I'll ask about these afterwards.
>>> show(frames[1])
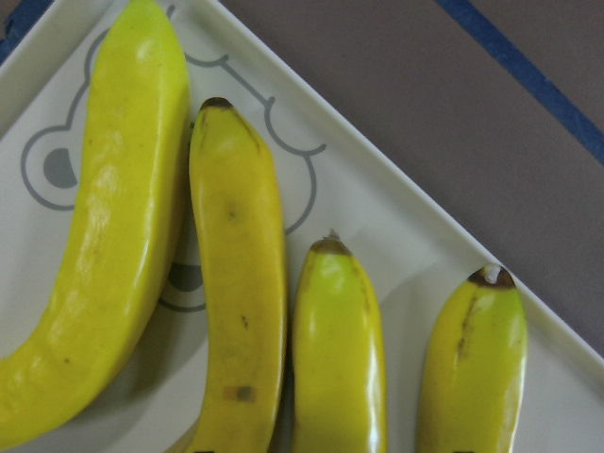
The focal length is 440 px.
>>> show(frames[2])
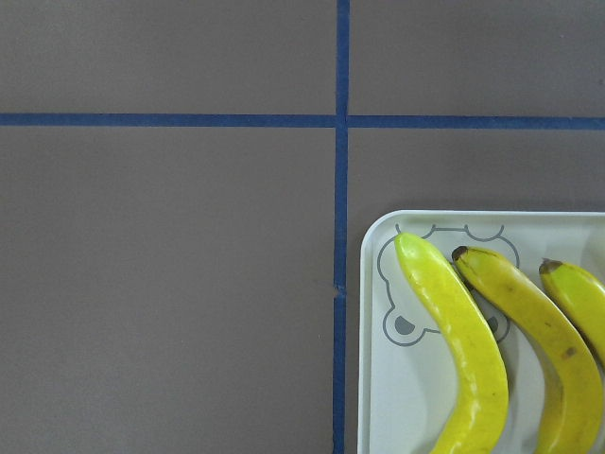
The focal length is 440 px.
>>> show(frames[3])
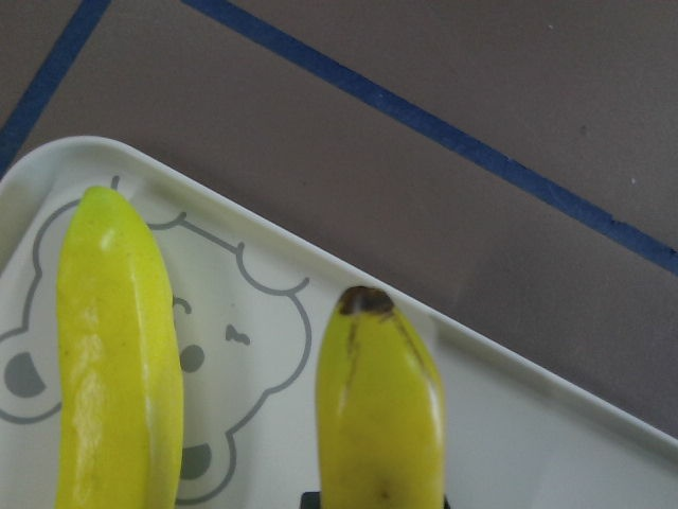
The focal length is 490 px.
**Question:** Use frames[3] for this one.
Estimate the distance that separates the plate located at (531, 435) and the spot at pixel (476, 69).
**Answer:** 0.16 meters.

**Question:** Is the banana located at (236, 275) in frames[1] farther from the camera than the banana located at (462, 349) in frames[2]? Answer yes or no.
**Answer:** No.

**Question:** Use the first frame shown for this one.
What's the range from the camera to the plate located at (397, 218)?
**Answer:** 0.19 meters.

